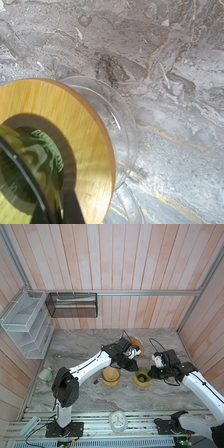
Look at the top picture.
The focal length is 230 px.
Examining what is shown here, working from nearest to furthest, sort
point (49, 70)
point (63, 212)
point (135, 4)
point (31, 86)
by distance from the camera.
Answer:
point (63, 212), point (31, 86), point (135, 4), point (49, 70)

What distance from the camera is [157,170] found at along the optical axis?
0.786 ft

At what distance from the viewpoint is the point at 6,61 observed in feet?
0.799

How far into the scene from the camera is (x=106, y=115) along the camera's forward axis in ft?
0.775

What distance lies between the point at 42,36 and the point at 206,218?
0.728 feet

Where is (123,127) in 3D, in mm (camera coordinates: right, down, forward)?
(9, 13, 236)

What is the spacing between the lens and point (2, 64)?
245 millimetres

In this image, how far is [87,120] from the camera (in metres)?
0.132

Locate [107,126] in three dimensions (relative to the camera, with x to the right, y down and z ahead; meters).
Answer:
(-0.007, 0.012, 0.238)

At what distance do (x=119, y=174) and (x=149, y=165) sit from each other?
0.101 ft

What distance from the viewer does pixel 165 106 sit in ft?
0.741

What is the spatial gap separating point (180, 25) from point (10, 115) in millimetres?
161

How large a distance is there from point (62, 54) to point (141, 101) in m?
0.091

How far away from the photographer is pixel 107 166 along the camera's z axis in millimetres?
131

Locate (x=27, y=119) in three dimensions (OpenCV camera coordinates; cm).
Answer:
(-5.1, 0.4, 13.3)

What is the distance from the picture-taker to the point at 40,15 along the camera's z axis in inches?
8.90

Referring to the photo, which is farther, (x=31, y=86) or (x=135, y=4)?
(x=135, y=4)

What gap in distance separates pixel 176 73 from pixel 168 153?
6.9 centimetres

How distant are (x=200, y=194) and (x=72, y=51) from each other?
168 mm

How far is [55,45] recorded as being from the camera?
23.0 cm

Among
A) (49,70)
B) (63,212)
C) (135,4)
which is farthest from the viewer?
(49,70)

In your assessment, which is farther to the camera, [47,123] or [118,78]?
[118,78]

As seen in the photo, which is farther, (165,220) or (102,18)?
(165,220)
